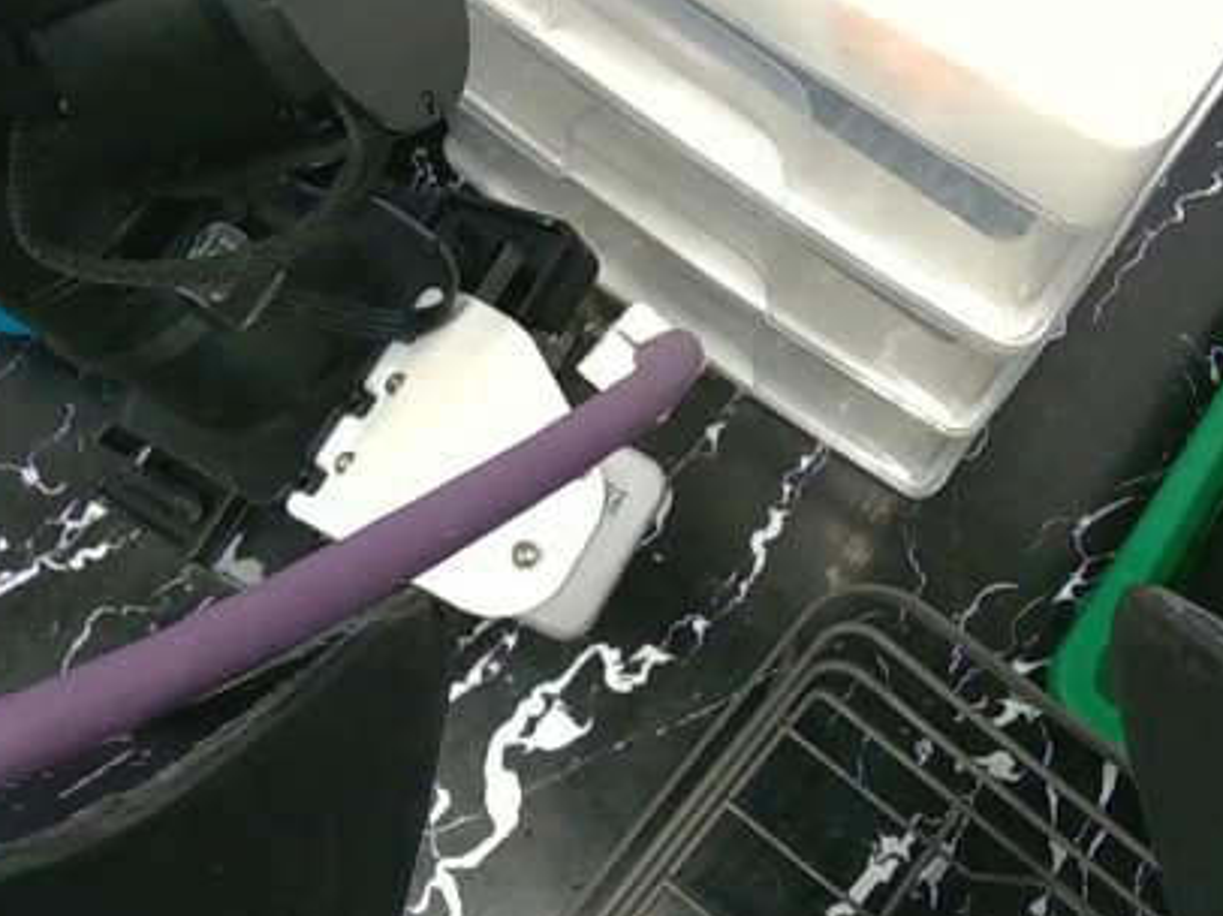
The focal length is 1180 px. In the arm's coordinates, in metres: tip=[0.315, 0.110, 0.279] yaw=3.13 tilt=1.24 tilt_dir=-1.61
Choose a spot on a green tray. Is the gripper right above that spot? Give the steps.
Green tray: at (1182, 510)
Where the gripper would land: (720, 808)
Gap right in the image: about 0.144 m
Gap up in the image: about 0.086 m
Image right, in the arm's axes = (cos(yaw), sin(yaw)) = (cos(3.13), sin(3.13)) = (-1.000, 0.012)
Image up, in the arm's axes = (-sin(yaw), cos(yaw)) = (-0.012, -1.000)
Move = gap right * image right + gap up * image up = 0.144 * (-1.000, 0.012) + 0.086 * (-0.012, -1.000) = (-0.145, -0.084) m
New position = tip + move = (0.315, 0.110) + (-0.145, -0.084) = (0.170, 0.026) m
Length of the move = sqrt((-0.145)^2 + (-0.084)^2) = 0.168 m
Lined up (within 0.02 m)? 0.168 >= 0.02, so no
